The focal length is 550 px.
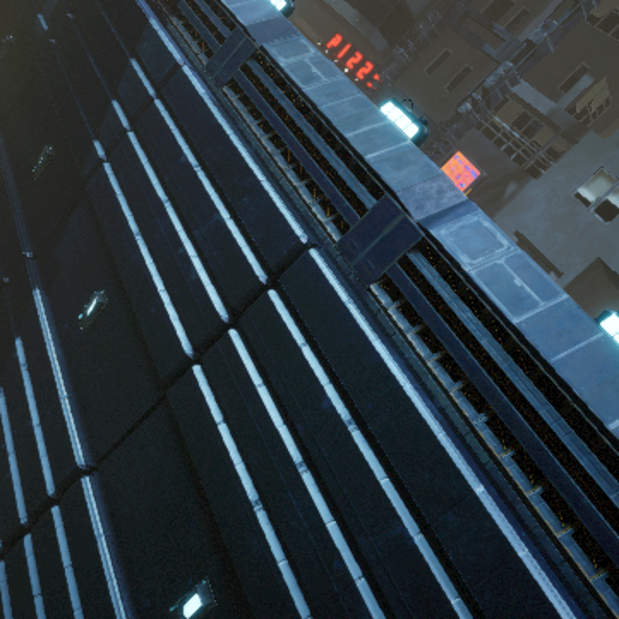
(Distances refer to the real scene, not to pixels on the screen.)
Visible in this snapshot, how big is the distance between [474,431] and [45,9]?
17517 mm

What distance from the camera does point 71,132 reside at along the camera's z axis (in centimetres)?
1372

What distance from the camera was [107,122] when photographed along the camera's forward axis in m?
12.8

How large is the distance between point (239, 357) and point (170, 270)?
2563 millimetres

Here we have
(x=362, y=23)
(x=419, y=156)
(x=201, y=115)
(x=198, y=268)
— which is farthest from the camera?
(x=362, y=23)

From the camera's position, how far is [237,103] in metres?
11.0

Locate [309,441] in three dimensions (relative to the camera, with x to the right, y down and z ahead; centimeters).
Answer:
(2, 180, 758)

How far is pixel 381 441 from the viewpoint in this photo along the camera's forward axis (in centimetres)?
696

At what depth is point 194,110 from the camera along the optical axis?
36.0ft

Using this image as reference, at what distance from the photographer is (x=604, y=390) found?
6269mm

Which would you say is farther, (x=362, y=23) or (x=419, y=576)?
(x=362, y=23)

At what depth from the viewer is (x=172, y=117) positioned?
1169 centimetres

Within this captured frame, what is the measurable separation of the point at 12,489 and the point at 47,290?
4.43 metres

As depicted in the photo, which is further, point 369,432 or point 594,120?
point 594,120

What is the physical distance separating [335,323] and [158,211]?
498 cm

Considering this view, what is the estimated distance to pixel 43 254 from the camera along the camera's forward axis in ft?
44.1

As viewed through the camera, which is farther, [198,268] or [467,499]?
[198,268]

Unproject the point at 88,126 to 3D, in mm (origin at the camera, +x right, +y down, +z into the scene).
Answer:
(-5329, -4469, 13361)

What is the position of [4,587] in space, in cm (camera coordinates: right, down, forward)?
(-578, 526, 1081)

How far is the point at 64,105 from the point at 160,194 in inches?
221

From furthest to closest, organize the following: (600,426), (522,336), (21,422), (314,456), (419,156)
(21,422)
(419,156)
(314,456)
(522,336)
(600,426)

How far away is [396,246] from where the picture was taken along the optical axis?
316 inches

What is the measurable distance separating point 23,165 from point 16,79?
12.4 feet
